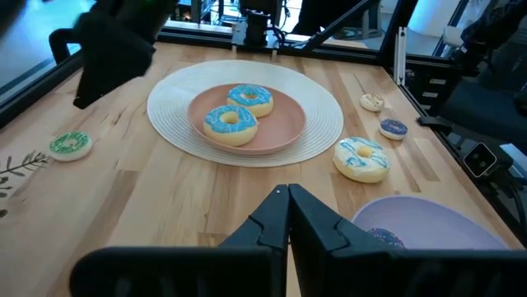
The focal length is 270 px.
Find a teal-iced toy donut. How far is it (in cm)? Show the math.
Position in the image: (249, 96)
Endpoints: (231, 89), (272, 107)
Size in pixels = sqrt((272 - 231)^2 + (107 - 89)^2) = 45 px
Actual size ≈ 8.2 cm
Depth = focal length * actual size / size in pixels = 270 * 8.2 / 45 = 49.2 cm
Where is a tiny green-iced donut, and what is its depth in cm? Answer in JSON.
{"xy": [70, 147], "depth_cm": 36.6}
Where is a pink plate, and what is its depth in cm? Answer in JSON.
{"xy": [282, 124], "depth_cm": 45.8}
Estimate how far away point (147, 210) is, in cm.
31.2
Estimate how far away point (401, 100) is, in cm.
60.8
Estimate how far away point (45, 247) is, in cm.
26.6
